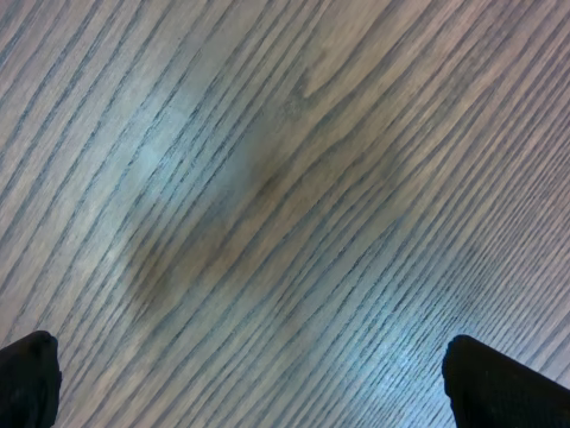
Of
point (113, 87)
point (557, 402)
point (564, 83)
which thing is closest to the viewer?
point (557, 402)

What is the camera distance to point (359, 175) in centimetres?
17.2

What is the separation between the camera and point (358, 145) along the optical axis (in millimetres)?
170

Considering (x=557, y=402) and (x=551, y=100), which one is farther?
(x=551, y=100)

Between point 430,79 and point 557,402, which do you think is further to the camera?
point 430,79

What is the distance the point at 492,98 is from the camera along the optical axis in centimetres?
17.4

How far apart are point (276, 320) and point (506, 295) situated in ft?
0.36

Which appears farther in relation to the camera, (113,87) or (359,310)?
(359,310)

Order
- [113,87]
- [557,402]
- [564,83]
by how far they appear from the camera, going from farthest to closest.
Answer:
[564,83], [113,87], [557,402]

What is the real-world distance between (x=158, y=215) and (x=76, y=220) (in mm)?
36

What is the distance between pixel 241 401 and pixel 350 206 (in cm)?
10.4

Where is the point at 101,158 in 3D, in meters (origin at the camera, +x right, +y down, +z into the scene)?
(-0.078, -0.024, 0.159)

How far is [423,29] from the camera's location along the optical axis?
16.7 cm

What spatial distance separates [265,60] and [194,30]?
0.03 metres

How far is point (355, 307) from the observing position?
7.07 inches

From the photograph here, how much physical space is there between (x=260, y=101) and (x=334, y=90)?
0.03 metres

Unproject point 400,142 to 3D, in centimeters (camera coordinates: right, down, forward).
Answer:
(5.0, -3.1, 17.2)

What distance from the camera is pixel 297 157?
168 mm

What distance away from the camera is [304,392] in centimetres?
18.3

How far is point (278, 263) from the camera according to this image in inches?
6.82

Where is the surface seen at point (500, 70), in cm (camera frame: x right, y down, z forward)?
(9.4, -6.2, 17.3)

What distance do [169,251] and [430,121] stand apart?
128 millimetres

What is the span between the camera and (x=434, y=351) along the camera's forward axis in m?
0.19
